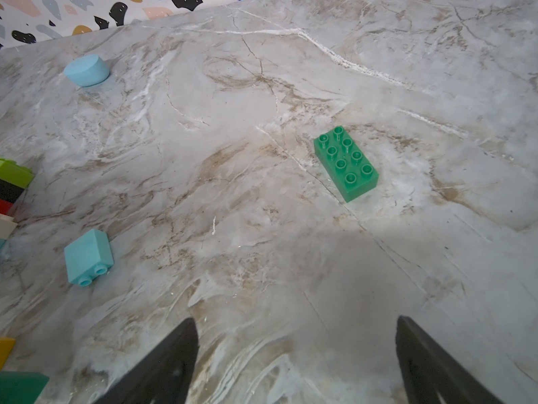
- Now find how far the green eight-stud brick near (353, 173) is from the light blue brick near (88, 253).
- Roughly 10.0 inches.
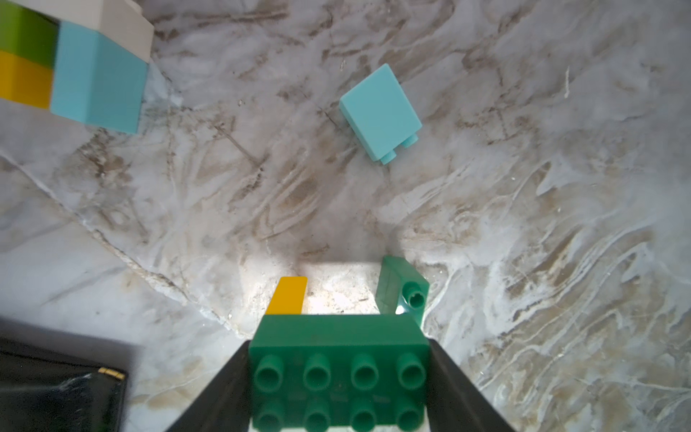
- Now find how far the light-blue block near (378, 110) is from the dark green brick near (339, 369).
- Roughly 4.6 inches.
